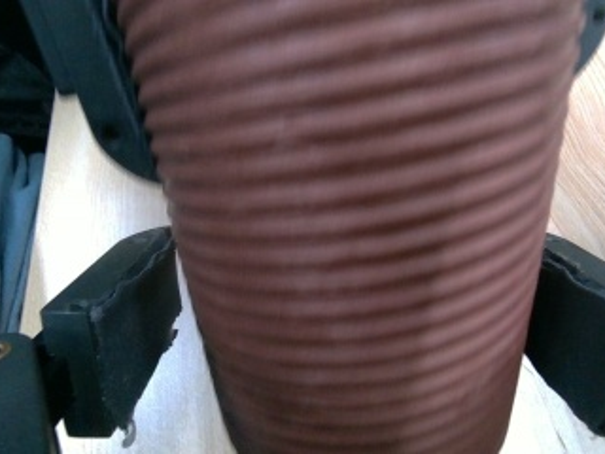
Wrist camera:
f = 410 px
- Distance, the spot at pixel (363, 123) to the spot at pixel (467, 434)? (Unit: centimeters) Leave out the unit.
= 5.4
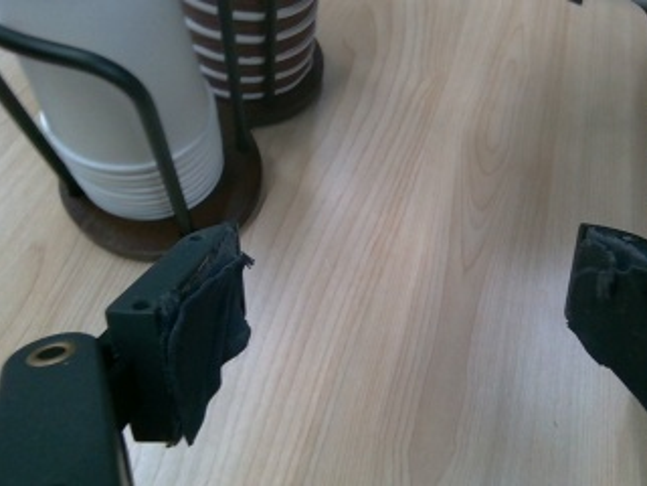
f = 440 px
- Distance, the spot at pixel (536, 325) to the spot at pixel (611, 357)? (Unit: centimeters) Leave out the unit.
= 18.0
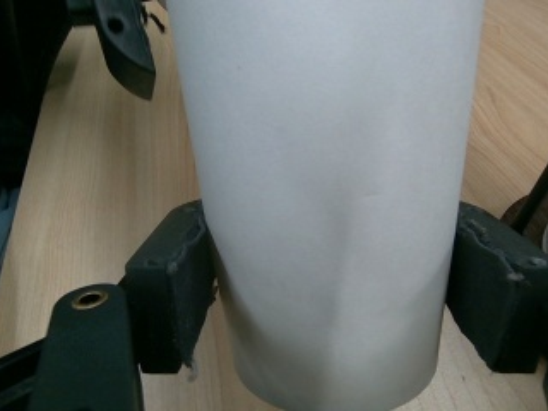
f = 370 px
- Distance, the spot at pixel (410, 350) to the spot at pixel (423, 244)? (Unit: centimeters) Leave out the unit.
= 2.5
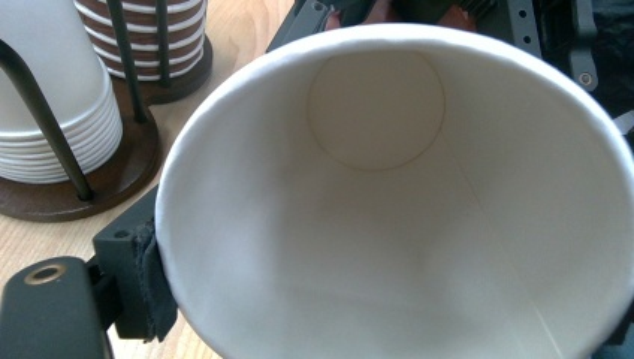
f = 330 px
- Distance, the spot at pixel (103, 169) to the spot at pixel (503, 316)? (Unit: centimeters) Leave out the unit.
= 21.9
